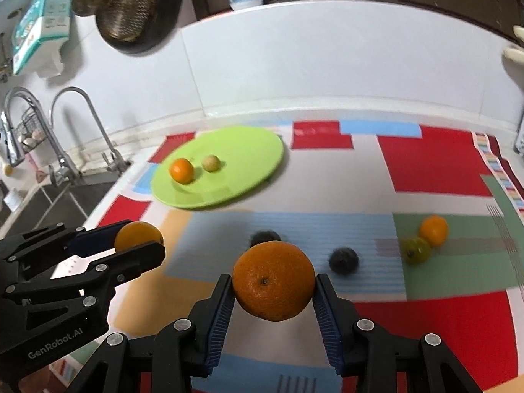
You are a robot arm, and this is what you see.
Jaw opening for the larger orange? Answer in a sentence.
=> It measures about 38 millimeters.
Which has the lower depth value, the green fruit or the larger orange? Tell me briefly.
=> The larger orange, by the look of it.
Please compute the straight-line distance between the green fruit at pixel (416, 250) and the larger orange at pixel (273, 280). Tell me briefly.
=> Looks like 158 millimeters.
